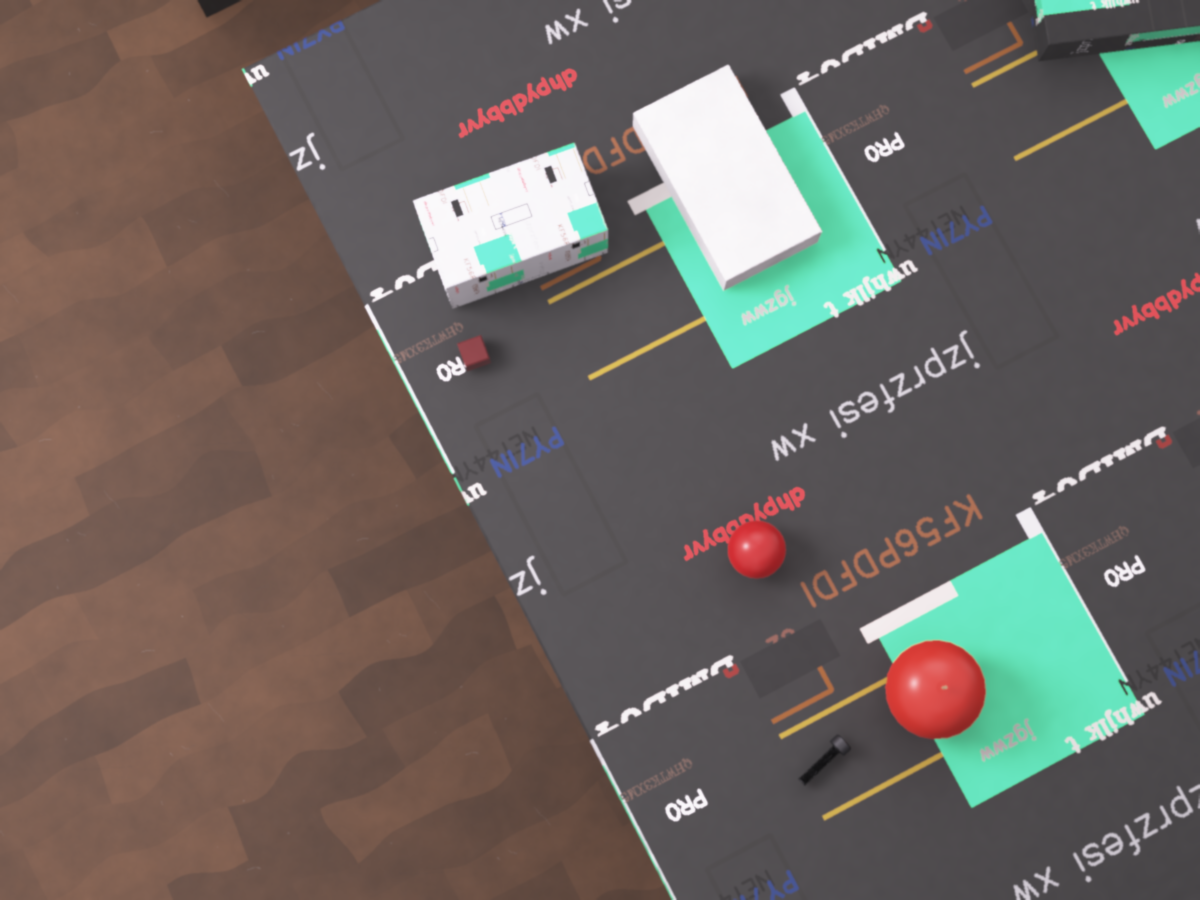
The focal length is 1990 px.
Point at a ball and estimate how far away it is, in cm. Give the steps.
Position in the image: (756, 549)
Edge pixels: (736, 529), (776, 569)
Size in pixels = √((776 − 736)² + (569 − 529)²) = 57 px
Actual size ≈ 4.2 cm
Distance = focal length × actual size / size in pixels = 1990 × 4.2 / 57 = 146.6 cm
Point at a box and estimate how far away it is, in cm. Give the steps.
Position in the image: (726, 177)
Edge pixels: (679, 90), (774, 264)
Size in pixels = √((774 − 679)² + (264 − 90)²) = 198 px
Actual size ≈ 15.3 cm
Distance = focal length × actual size / size in pixels = 1990 × 15.3 / 198 = 153.8 cm
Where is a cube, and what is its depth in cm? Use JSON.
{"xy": [474, 353], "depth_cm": 150.0}
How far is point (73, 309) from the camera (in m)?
2.169
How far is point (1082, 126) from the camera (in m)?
1.547
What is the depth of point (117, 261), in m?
2.177
